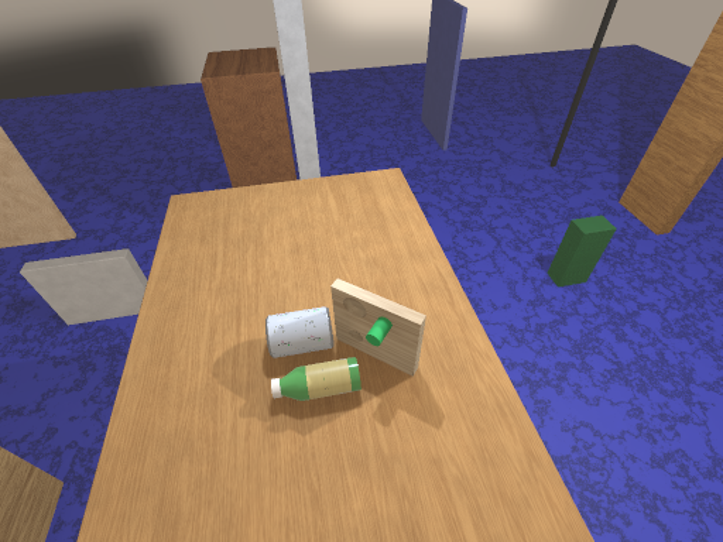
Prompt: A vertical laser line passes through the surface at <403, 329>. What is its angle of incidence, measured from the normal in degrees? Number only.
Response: 90

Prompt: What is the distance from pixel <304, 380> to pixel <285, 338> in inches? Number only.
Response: 3

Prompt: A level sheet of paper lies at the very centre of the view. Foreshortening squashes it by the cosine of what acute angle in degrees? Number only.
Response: 45

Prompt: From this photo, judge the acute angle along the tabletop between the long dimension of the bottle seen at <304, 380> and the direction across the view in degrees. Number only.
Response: 11

